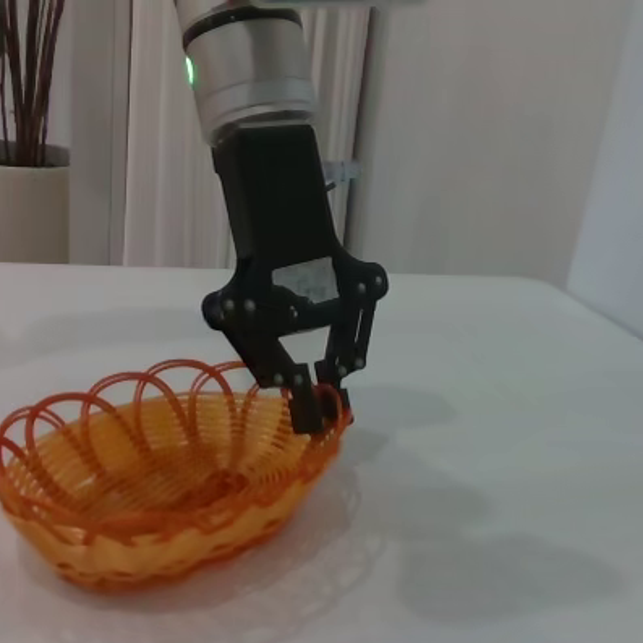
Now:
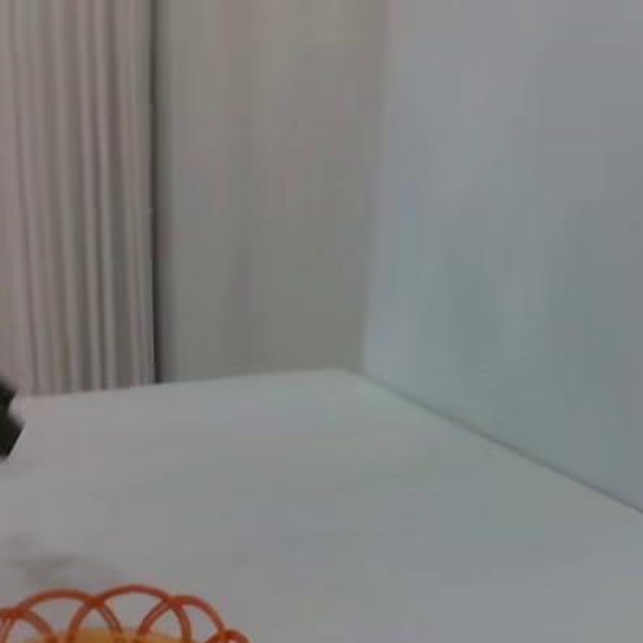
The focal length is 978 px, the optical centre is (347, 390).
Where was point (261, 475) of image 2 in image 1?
[454, 381]
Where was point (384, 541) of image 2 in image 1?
[581, 470]
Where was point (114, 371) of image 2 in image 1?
hidden
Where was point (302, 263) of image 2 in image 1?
[512, 163]
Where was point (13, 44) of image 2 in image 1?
out of view
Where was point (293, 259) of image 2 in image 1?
[504, 158]
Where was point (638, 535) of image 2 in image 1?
out of view
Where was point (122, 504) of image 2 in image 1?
hidden
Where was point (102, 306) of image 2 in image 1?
hidden
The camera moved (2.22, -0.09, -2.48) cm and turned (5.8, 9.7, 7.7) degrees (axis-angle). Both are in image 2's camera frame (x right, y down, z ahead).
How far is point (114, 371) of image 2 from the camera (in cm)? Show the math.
In image 1: hidden, so can't triangulate
Depth ≈ 181.8 cm
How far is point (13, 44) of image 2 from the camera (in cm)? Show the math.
In image 1: out of view, so can't triangulate
Depth ≈ 155.0 cm
